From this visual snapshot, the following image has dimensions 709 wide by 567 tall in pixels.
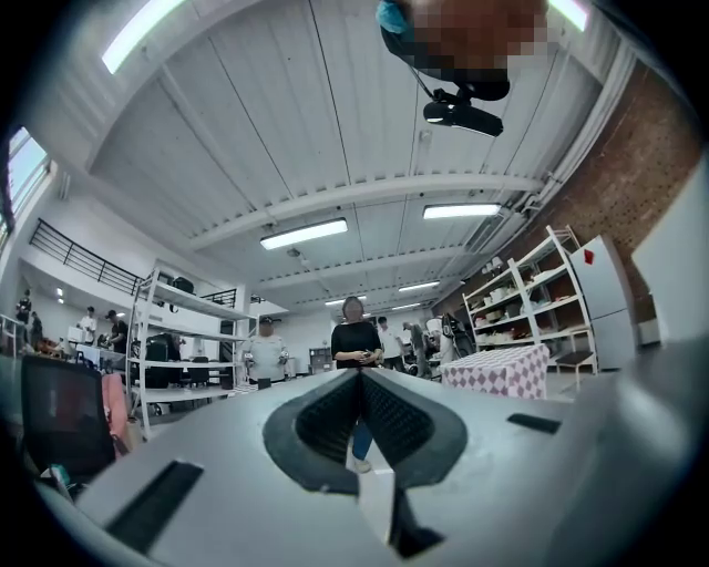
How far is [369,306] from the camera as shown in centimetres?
562.6

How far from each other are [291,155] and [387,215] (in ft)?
5.125

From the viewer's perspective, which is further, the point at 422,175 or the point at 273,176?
the point at 422,175

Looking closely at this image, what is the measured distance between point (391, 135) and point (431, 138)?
433 millimetres

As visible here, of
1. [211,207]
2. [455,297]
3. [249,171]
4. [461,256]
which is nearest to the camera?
[249,171]

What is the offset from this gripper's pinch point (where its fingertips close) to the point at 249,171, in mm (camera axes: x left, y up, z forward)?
(1161, 1291, 1283)

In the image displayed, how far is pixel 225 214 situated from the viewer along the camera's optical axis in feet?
5.974

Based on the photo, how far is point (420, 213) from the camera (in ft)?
7.972

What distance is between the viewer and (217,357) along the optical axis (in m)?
3.749

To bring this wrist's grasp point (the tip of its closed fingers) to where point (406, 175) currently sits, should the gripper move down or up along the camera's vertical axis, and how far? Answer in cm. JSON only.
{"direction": "up", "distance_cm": 140.3}

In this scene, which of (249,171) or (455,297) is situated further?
(455,297)

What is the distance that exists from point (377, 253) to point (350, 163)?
2.043 meters

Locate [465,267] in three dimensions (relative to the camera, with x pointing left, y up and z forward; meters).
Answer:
(-3.301, 0.567, 4.529)

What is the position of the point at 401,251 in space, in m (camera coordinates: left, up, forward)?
(-0.966, 0.744, 3.518)

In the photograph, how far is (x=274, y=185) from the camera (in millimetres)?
1640

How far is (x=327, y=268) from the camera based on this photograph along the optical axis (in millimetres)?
3744

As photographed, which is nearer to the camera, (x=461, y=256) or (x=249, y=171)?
(x=249, y=171)

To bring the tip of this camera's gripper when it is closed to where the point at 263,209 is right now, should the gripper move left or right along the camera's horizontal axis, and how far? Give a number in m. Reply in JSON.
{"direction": "left", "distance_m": 1.224}

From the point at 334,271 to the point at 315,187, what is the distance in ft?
6.895

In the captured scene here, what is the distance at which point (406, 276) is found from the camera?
15.471ft

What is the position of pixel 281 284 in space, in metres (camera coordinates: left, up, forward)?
(1.778, 0.046, 3.731)

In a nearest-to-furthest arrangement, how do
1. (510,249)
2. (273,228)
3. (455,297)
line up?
(273,228), (510,249), (455,297)

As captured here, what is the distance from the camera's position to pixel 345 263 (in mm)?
3663

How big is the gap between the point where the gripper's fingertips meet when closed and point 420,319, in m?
6.434

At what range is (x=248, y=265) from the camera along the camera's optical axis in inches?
120.99

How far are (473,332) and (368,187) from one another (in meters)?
4.508

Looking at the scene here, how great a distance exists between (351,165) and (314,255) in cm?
192.6
